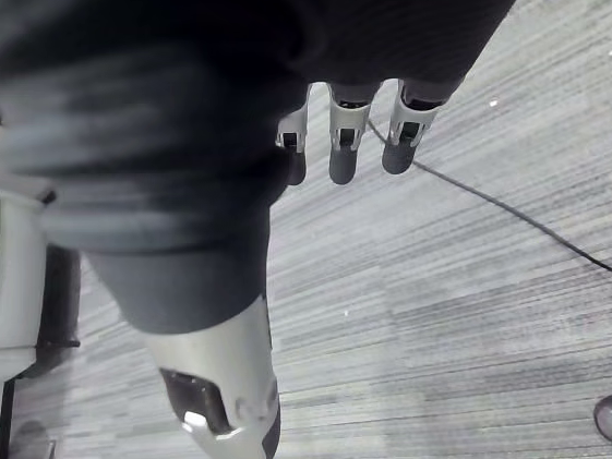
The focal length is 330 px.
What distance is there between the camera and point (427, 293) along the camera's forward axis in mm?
609

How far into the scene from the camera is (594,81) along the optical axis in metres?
0.544

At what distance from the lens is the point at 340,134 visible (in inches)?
6.20

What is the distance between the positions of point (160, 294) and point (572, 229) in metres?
0.631

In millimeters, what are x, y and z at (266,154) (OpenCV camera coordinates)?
(-7, -14, 62)

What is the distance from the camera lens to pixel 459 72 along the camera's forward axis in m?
0.096

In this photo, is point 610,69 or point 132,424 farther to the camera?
point 132,424

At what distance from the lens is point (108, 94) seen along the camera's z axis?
0.048 metres

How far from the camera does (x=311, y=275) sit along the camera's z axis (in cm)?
77.0

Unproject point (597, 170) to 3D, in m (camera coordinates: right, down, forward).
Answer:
(0.449, -0.091, 0.515)

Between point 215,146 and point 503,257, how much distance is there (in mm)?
613

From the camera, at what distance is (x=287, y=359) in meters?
0.755

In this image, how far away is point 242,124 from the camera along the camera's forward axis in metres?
0.055

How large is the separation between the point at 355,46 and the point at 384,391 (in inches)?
25.63

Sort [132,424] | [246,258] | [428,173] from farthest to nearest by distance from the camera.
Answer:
[132,424] → [428,173] → [246,258]

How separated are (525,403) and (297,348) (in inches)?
16.96

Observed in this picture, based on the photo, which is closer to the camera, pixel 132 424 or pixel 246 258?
pixel 246 258

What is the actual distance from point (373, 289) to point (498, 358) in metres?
0.236

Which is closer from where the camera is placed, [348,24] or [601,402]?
[348,24]

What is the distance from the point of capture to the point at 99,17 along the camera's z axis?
43 millimetres

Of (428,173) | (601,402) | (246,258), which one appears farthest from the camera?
(428,173)

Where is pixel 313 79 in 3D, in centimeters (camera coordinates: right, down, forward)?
(0.2, -3.8, 8.4)

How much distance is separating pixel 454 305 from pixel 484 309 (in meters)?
0.047
